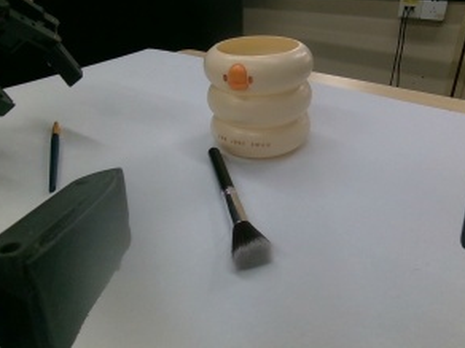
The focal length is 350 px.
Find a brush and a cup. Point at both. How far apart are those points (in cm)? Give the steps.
Brush: at (234, 205), depth: about 25.8 cm
Cup: at (258, 99), depth: about 30.0 cm
Gap in the image plane: about 8.8 cm
Depth gap = 30.0 - 25.8 = 4.2 cm
Distance = sqrt(gap in the image plane^2 + depth gap^2) = sqrt(8.8^2 + 4.2^2) = 9.8 cm
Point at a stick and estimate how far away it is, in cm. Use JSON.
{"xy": [53, 158], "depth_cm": 34.2}
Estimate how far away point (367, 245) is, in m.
0.236
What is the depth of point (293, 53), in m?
0.299
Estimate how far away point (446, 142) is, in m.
0.353
